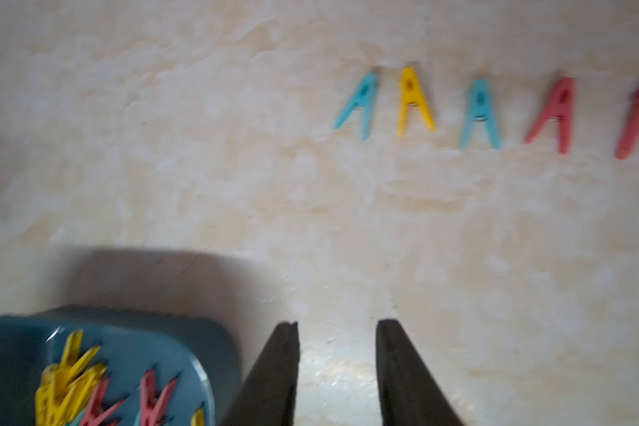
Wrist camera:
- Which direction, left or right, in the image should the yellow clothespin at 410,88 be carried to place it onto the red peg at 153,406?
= left
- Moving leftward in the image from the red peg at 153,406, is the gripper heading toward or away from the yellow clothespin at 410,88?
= away from
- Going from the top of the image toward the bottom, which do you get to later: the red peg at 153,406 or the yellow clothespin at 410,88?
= the red peg
